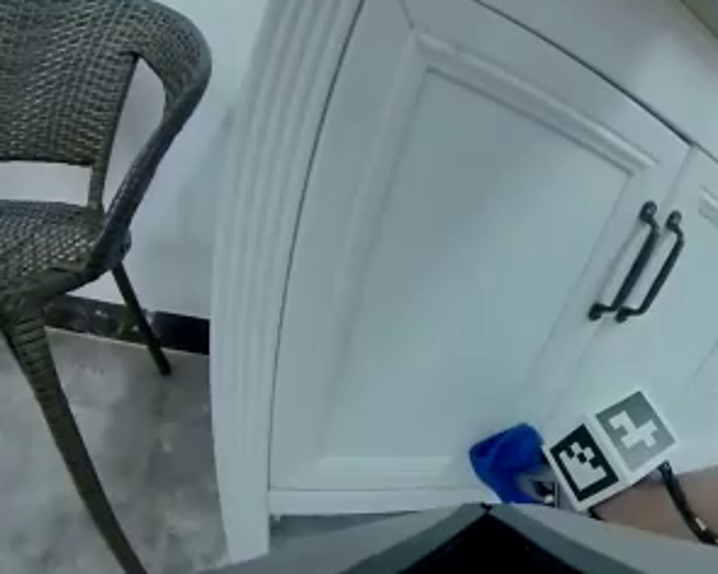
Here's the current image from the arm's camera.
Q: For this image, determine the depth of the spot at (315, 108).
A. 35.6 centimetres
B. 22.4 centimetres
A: B. 22.4 centimetres
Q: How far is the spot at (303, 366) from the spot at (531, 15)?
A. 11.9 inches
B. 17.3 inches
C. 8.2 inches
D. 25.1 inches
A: A. 11.9 inches
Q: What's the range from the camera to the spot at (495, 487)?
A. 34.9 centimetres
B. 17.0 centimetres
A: A. 34.9 centimetres
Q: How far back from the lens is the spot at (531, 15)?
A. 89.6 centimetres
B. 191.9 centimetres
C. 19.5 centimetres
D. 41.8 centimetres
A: C. 19.5 centimetres
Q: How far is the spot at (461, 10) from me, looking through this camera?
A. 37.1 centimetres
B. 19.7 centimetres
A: B. 19.7 centimetres
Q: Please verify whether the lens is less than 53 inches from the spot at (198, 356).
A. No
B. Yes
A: B. Yes
